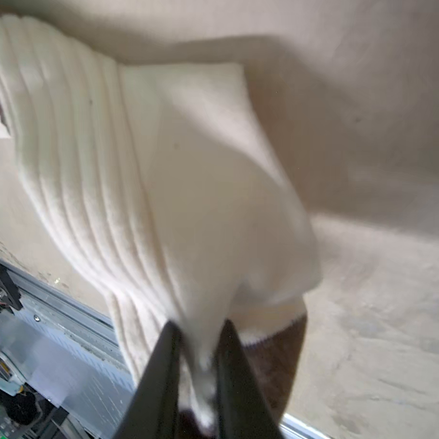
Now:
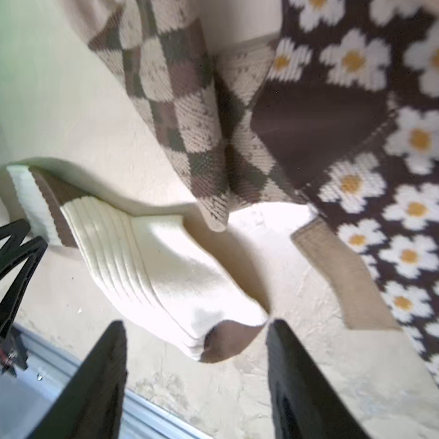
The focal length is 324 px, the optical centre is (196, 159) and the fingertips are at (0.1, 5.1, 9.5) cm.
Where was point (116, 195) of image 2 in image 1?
[95, 21]
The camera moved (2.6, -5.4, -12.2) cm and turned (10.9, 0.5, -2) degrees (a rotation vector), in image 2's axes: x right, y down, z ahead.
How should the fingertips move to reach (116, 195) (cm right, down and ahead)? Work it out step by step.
Match in image 1: (95, 21)
Lens distortion: small
Corrected for the turn = (95, 21) rotated by (-10.9, -0.5, 2) degrees = (102, 86)
Parallax in y = 86 − 195 = -109 px
Pixels from centre = 86 − 159 = -73 px
Depth = (focal length × move down − pixels from centre × move ahead) ÷ parallax = (324 × (-5.4) − (-73) × (-12.2)) ÷ (-109) = (-1749.6 − 890.6) ÷ (-109) = -2640.2 ÷ (-109) = 24.2 cm
Right of the camera ≈ -6.0 cm
Down from the camera ≈ 2.5 cm
Offset = (right, down, depth) − fingertips = (-6.0, 2.5, 24.2) − (0.1, 5.1, 9.5) = (-6.1, -2.6, 14.7) cm
Would closing now pinch that exact spot? no
